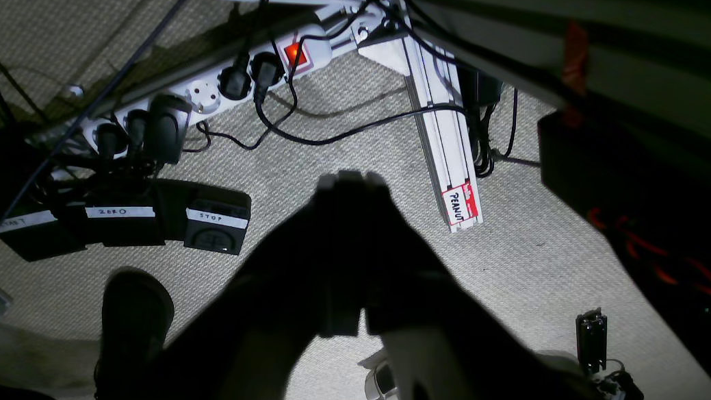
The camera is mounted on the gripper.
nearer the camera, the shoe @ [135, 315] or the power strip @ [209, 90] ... The power strip.
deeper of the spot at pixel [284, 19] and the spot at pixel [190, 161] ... The spot at pixel [190, 161].
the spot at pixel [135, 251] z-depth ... 532 mm.
